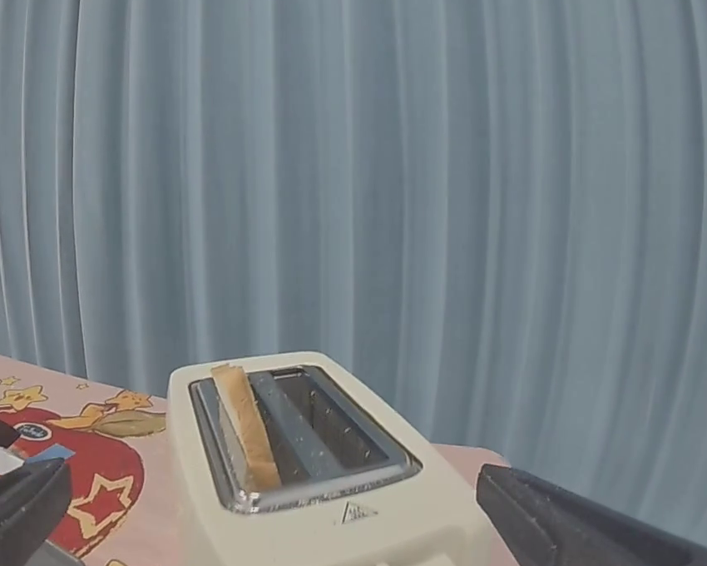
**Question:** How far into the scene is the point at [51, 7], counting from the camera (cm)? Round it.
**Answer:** Roughly 101 centimeters.

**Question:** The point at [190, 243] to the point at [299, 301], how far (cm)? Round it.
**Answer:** 33 centimeters

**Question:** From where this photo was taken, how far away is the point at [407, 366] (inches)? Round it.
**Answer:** I'd estimate 40 inches.

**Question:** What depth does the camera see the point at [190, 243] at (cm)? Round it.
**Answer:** Depth: 107 centimeters.

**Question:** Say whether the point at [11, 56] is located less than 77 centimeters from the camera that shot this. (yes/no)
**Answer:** no

